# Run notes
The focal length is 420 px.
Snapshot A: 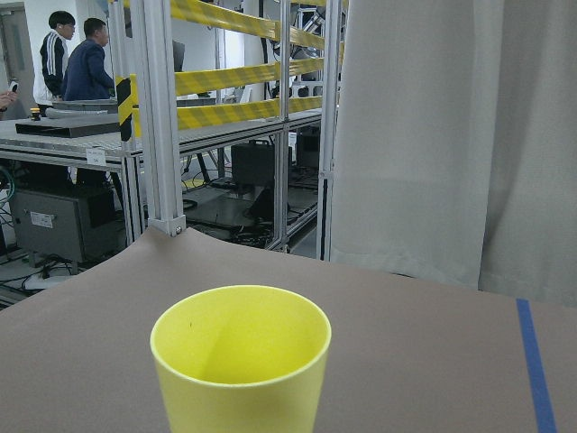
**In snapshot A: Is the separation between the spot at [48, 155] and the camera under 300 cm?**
yes

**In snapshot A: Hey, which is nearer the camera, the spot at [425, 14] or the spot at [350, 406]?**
Between the spot at [425, 14] and the spot at [350, 406], the one closer to the camera is the spot at [350, 406].

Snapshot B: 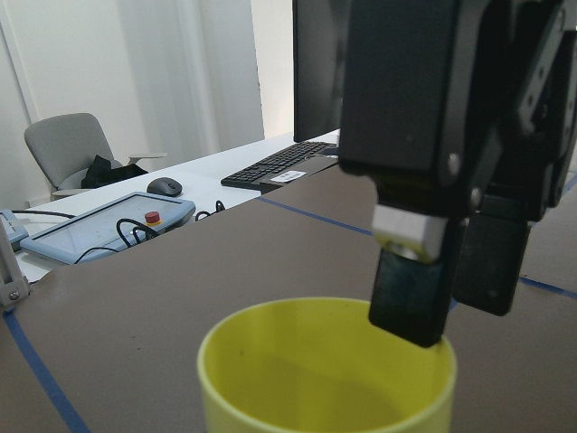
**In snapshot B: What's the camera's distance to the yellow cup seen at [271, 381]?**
In camera coordinates, the yellow cup seen at [271, 381] has a depth of 14.7 cm.

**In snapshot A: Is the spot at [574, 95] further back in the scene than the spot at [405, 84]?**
no

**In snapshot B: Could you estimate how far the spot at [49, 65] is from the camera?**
The spot at [49, 65] appears at a camera distance of 210.7 cm.

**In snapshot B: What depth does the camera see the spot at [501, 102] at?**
The camera depth at the spot at [501, 102] is 11.5 cm.

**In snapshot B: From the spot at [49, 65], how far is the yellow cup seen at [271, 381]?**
A straight line from the spot at [49, 65] to the yellow cup seen at [271, 381] would be 243.8 cm long.

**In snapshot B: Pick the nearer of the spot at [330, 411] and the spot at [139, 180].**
Comparing how far the spot at [330, 411] and the spot at [139, 180] are from the camera, the nearer is the spot at [330, 411].

